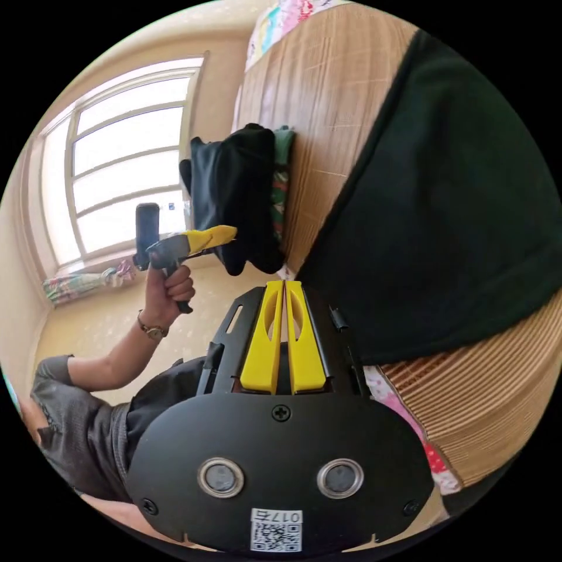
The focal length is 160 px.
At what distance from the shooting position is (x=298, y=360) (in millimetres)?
68

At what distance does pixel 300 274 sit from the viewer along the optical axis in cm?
42.7

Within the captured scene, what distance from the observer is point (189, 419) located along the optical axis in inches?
1.54

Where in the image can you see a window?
(117, 175)

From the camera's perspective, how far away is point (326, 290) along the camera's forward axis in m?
0.35

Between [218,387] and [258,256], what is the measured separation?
416 millimetres

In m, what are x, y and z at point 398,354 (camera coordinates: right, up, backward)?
(0.194, -0.111, -0.216)

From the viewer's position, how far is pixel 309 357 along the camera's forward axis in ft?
0.23

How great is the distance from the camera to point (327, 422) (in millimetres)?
41

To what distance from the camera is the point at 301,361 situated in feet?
0.22

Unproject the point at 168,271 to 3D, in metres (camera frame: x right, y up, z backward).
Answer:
(-0.181, 0.024, -0.227)

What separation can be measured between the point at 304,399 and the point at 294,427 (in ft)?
0.03

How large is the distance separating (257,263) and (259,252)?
34 millimetres

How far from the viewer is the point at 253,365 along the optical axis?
6.6 centimetres
